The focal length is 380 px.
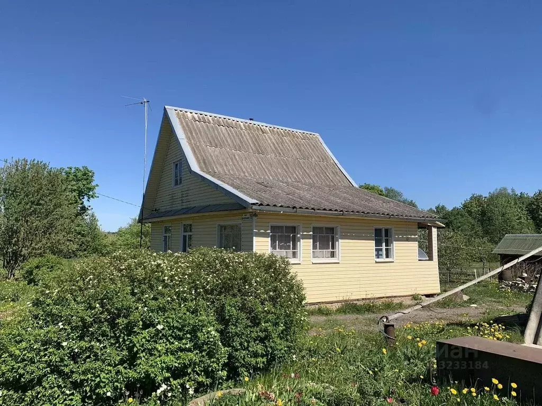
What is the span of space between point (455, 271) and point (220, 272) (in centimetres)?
2034

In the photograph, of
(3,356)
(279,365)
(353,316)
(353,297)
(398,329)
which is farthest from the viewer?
(353,297)

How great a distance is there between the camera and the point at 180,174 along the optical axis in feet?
53.4

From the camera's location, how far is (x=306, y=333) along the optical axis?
245 inches

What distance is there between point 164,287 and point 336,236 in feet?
28.8

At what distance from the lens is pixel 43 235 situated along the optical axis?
2136 centimetres

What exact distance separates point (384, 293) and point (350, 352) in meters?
8.57

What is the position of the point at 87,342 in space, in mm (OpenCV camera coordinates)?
(-2017, 1535, 4113)

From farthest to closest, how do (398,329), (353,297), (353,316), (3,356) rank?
(353,297) → (353,316) → (398,329) → (3,356)

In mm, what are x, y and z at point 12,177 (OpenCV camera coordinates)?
(-14403, -1400, 20891)

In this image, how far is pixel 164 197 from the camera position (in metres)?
17.7

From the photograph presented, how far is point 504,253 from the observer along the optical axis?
21547 millimetres

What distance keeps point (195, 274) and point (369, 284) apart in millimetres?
9620

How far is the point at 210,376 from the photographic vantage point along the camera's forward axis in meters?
4.70

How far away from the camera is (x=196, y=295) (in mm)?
4941

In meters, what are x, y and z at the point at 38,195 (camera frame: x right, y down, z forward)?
(-13.21, -0.41, 21.34)

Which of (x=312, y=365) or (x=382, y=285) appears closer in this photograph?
(x=312, y=365)

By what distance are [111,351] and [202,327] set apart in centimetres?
103

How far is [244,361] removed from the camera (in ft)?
16.0

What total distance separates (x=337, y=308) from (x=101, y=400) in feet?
28.7

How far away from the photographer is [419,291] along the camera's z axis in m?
14.7

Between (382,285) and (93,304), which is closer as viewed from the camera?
(93,304)
